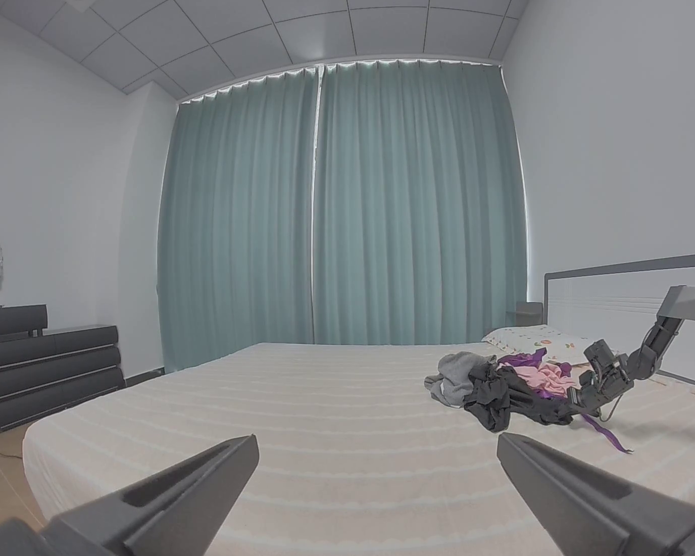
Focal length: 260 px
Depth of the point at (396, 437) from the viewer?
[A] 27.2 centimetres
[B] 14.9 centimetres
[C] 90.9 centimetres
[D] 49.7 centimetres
D
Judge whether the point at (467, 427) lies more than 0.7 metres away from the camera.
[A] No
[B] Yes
A
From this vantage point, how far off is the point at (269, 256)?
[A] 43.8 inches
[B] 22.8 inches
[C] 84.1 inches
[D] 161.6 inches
C
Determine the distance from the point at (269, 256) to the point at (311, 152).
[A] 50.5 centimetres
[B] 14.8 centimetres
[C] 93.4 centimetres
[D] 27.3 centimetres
C
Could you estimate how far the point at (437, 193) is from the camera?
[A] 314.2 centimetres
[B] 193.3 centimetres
B
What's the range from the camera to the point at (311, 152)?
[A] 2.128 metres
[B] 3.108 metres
A
